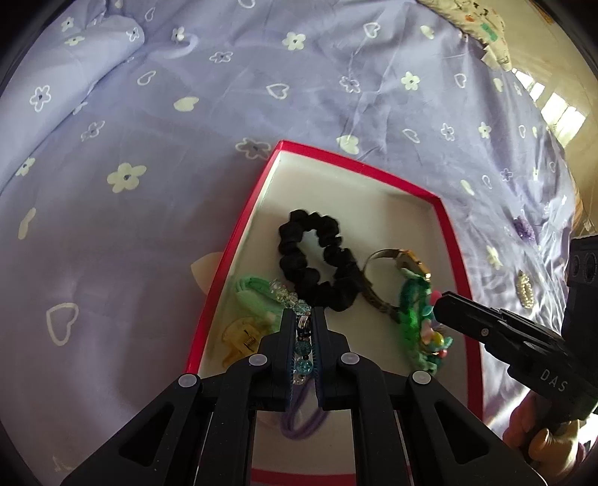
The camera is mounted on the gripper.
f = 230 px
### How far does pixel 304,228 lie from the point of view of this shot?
I'd say 18.5 cm.

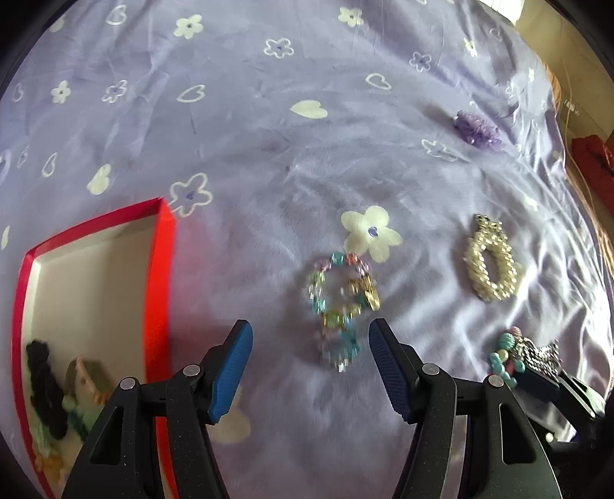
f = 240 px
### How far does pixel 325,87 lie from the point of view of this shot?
I'd say 22.9 cm.

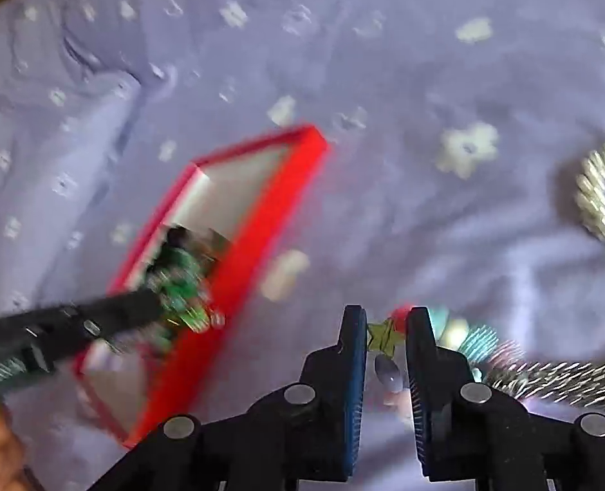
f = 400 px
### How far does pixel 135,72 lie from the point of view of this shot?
I'd say 77.3 cm.

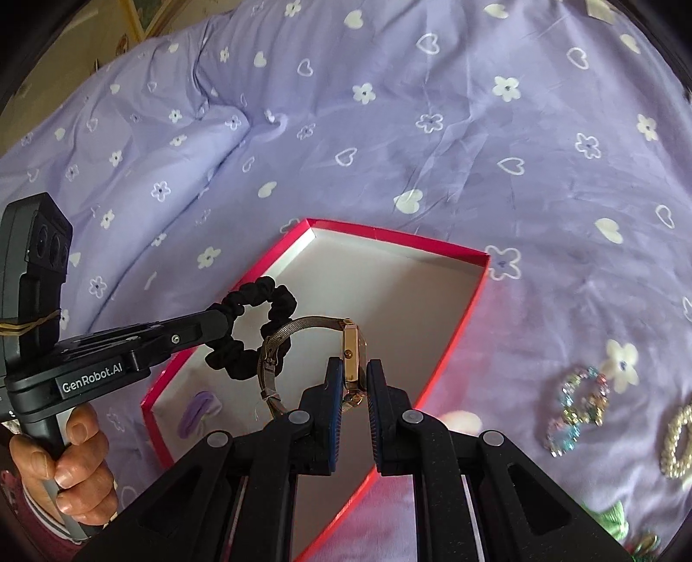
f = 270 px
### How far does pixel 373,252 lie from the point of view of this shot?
I'd say 26.7 cm.

